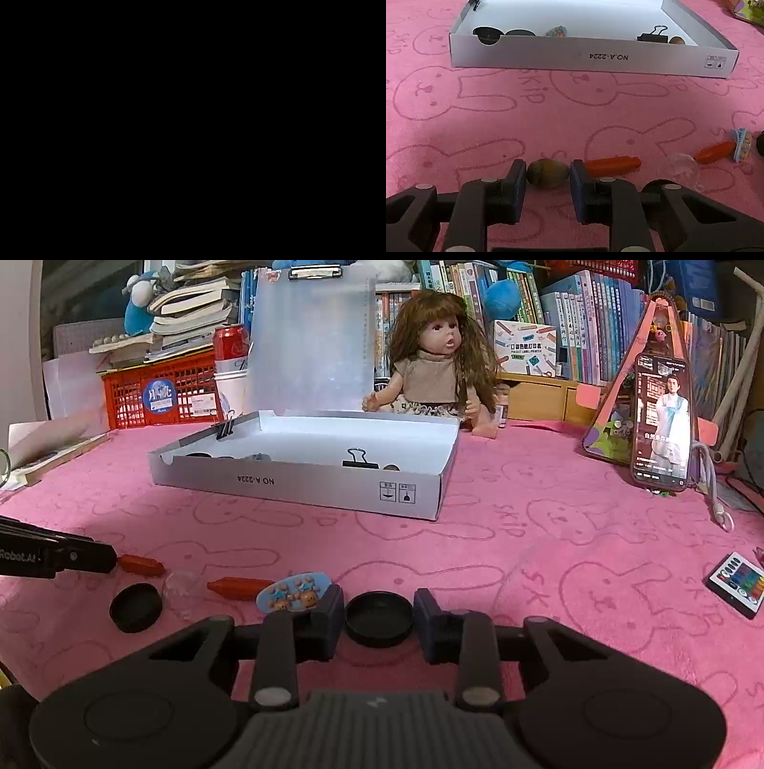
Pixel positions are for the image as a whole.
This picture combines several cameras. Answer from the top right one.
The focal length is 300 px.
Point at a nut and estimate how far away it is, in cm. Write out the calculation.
Position in the image: (546, 173)
Endpoints: (546, 189), (548, 158)
Size in pixels = sqrt((548 - 546)**2 + (189 - 158)**2) = 31 px
True size ~ 1.9 cm
Depth = focal length * true size / size in pixels = 300 * 1.9 / 31 = 18.4 cm
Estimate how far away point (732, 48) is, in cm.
28.8
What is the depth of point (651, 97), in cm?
25.6
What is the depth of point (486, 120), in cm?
21.7
